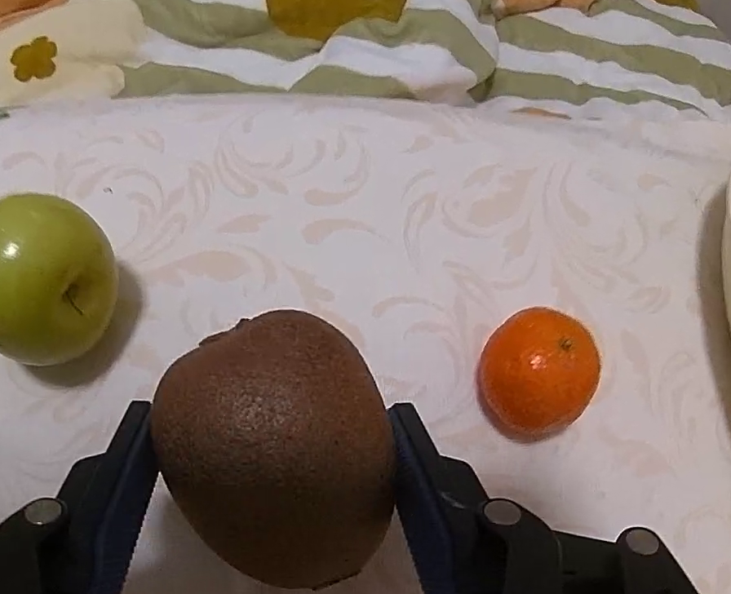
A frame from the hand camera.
Given the striped floral quilt at (268, 0) and the brown kiwi at (275, 448), the farther one from the lens is the striped floral quilt.
The camera sees pixel (478, 135) at a depth of 8.1 inches.
The real-world distance between the brown kiwi at (275, 448) and the striped floral quilt at (268, 0) is approximately 22.3 inches.
From pixel (478, 135) to pixel (538, 498) it is 5.7 inches.
Measured from the camera, the farther of pixel (367, 512) and pixel (391, 131) is pixel (391, 131).
